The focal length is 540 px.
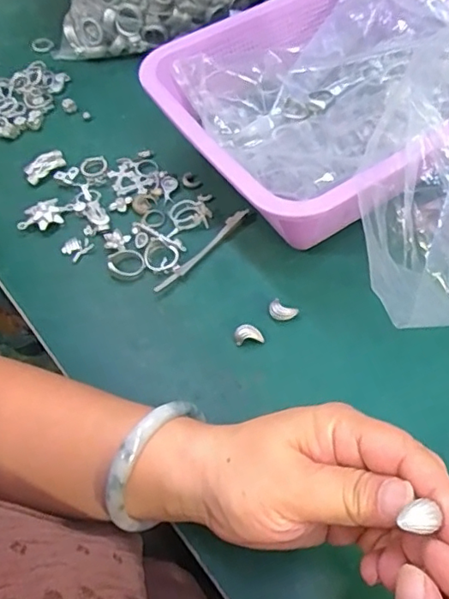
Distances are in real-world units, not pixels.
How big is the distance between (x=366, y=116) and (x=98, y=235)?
0.231 m

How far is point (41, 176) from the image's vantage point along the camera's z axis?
1.602 ft

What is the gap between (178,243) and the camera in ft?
1.412

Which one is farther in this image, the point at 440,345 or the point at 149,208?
the point at 149,208

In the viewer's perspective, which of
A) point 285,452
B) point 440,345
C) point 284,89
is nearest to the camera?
point 285,452

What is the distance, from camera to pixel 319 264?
0.408 metres

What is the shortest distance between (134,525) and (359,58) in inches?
15.79

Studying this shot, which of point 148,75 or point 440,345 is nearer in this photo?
point 440,345

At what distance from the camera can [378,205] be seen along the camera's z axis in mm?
319

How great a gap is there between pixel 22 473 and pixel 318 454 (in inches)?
5.95

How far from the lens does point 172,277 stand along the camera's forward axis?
413 mm

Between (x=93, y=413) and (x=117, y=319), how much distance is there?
122 millimetres

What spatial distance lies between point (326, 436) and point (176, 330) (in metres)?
0.181

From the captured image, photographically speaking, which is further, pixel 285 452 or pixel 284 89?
pixel 284 89

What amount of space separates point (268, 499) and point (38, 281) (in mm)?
281

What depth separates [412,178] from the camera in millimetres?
337

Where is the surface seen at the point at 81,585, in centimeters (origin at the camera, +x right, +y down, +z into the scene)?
(-5.3, 11.1, 21.7)

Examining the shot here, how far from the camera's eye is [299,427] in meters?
0.235

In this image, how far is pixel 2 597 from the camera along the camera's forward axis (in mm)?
191

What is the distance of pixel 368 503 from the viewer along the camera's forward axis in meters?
0.212

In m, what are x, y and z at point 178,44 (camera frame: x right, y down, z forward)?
(-0.033, -0.207, 0.446)

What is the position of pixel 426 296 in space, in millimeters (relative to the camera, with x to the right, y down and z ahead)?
(133, -2, 339)

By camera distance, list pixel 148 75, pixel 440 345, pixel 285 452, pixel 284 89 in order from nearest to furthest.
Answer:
pixel 285 452 → pixel 440 345 → pixel 148 75 → pixel 284 89
